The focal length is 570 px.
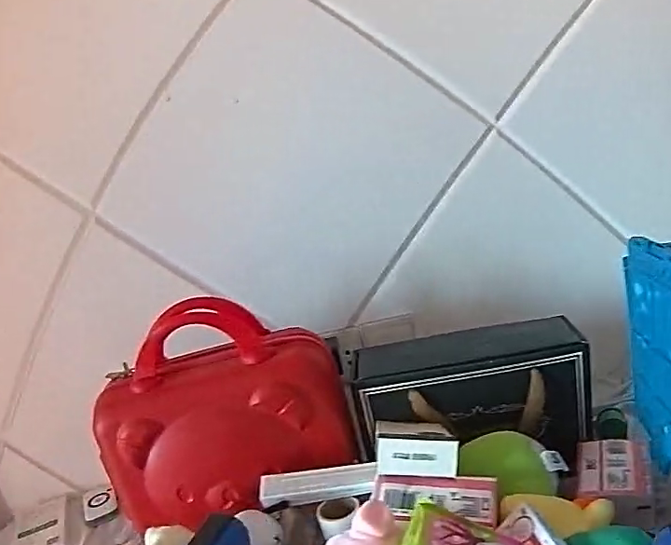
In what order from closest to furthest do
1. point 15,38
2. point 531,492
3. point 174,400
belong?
point 531,492 < point 174,400 < point 15,38

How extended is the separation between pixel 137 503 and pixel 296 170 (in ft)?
1.57

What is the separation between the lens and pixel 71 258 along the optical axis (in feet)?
2.62

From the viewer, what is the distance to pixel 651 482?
1.672ft

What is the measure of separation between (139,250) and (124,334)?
5.10 inches

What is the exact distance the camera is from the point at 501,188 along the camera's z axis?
817 mm

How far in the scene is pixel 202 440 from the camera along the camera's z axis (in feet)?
1.92

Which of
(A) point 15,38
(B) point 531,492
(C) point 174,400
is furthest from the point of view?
(A) point 15,38

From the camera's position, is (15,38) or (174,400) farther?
(15,38)

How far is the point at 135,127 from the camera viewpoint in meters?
0.77

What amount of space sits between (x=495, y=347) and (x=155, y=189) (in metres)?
0.51

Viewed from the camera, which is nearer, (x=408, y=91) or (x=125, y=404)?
(x=125, y=404)

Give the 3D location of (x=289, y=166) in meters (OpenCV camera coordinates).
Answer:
(-0.067, -0.149, 0.796)

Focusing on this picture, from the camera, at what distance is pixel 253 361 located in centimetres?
61.2

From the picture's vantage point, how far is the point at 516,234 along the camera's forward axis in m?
0.83

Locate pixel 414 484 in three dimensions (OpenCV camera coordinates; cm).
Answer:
(6.9, 19.3, 49.4)

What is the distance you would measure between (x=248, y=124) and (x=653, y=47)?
2.103ft

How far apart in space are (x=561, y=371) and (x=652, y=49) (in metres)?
0.57

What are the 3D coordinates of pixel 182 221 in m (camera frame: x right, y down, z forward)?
(-0.220, -0.077, 0.800)

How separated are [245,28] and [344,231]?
1.081ft

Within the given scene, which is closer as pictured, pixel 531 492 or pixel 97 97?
pixel 531 492

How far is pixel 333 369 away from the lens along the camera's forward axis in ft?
2.07

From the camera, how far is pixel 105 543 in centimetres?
70.8
